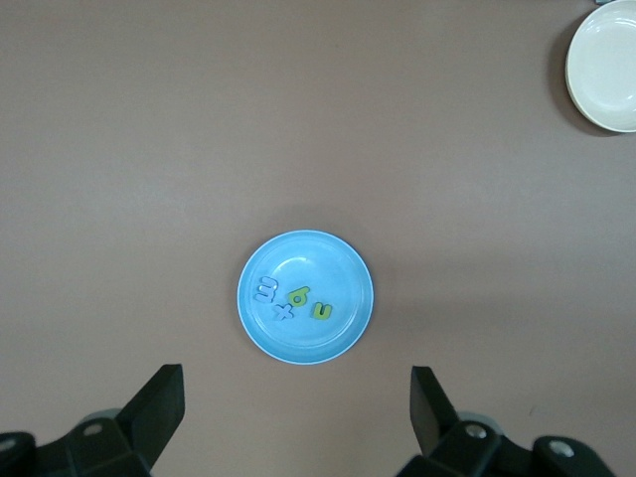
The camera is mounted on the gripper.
1. Robot, how far forward along the tool axis is the blue plate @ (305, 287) from your fingertips in meters?
That'd be 0.416m.
